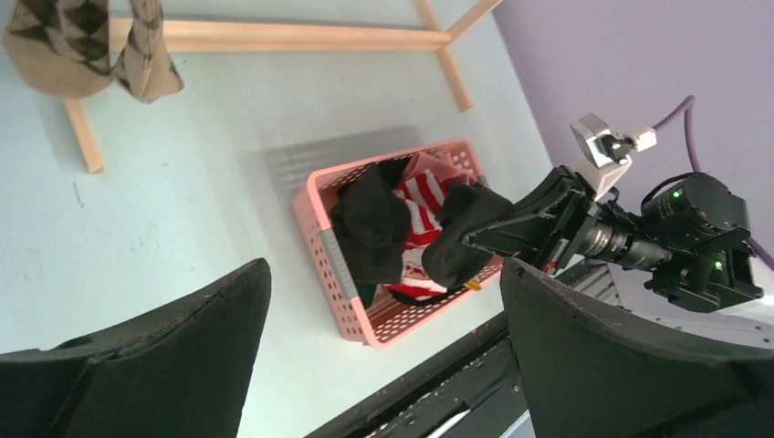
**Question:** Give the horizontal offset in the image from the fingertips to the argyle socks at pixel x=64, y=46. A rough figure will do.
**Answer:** left 10 inches

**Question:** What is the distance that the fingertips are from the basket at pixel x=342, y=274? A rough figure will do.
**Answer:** about 11 inches

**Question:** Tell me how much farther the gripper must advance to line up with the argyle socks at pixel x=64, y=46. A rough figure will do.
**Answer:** about 9 inches

